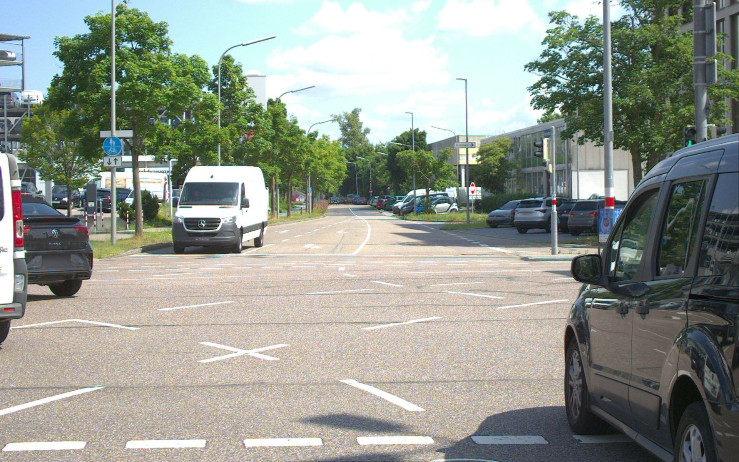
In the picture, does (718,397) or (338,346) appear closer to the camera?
(718,397)

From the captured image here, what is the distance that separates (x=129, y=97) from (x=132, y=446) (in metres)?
36.1

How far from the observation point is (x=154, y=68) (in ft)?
138

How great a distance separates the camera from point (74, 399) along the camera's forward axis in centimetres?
983

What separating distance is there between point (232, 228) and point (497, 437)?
30146 millimetres

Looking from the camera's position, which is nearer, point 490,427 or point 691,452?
point 691,452

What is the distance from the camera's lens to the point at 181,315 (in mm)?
16213

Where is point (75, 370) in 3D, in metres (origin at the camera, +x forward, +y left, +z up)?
(11.33, 2.51, -1.24)

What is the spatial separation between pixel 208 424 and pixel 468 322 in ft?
22.4

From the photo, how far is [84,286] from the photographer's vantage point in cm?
1934

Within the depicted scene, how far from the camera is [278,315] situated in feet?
52.7

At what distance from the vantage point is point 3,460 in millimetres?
7691

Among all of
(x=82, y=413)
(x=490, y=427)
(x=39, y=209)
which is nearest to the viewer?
(x=490, y=427)

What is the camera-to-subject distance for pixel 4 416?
9146 millimetres

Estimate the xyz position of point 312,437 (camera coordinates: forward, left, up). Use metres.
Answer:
(8.40, 0.35, -1.33)

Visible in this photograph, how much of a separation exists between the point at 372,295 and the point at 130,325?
4682 mm

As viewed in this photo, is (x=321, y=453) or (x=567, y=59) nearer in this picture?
(x=321, y=453)

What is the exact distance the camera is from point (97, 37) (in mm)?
43942

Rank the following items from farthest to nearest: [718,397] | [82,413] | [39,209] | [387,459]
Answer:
[39,209] > [82,413] > [387,459] > [718,397]

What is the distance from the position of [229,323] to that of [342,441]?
704 centimetres

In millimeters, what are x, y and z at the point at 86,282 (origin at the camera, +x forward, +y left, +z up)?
(18937, 4037, -793)

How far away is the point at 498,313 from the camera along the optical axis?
1628 cm

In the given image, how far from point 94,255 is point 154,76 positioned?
80.9ft
